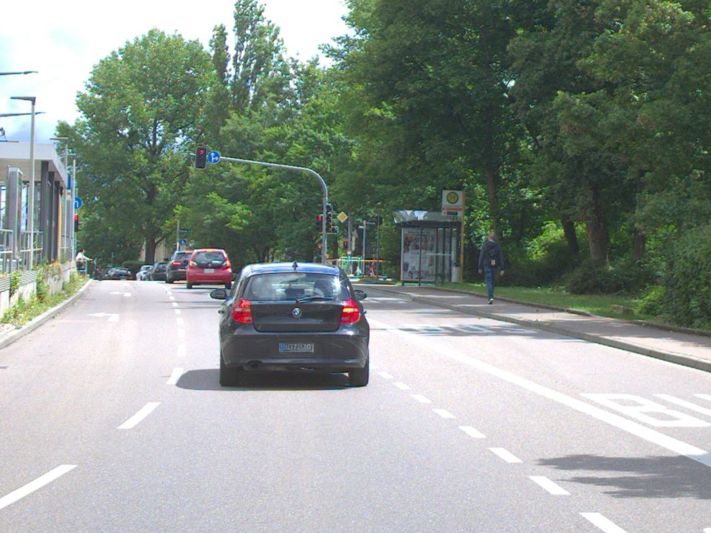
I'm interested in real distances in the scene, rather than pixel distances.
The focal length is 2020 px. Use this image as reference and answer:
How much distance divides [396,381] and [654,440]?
25.2ft

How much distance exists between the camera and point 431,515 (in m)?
11.9

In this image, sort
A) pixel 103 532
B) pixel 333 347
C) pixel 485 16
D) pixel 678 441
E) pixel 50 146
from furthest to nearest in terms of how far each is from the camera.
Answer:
pixel 485 16 → pixel 50 146 → pixel 333 347 → pixel 678 441 → pixel 103 532

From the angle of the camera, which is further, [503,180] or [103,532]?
[503,180]

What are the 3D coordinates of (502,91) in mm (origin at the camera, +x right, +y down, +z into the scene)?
(5065, -5995, 69788)

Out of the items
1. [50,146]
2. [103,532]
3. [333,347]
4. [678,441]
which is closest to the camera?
[103,532]

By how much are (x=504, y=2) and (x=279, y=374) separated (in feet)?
154

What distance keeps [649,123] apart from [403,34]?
32.2 metres

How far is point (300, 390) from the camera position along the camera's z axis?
22.7 meters

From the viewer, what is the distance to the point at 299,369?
22.0 m

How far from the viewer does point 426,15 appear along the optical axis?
70886 millimetres

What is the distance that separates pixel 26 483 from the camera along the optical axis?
13.5 m

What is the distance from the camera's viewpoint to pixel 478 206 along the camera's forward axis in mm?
72346

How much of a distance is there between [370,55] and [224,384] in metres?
48.9

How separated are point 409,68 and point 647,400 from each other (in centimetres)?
4865

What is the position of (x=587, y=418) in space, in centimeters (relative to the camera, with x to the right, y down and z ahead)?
(220, 144, 1910)

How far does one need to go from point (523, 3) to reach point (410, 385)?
45.5 metres

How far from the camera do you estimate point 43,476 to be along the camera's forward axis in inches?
551

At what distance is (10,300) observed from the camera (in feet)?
117

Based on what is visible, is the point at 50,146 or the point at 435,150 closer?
the point at 50,146

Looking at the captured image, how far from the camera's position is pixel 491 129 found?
69.9 m

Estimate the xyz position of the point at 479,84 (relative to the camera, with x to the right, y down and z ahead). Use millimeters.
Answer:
(4135, -6046, 67556)
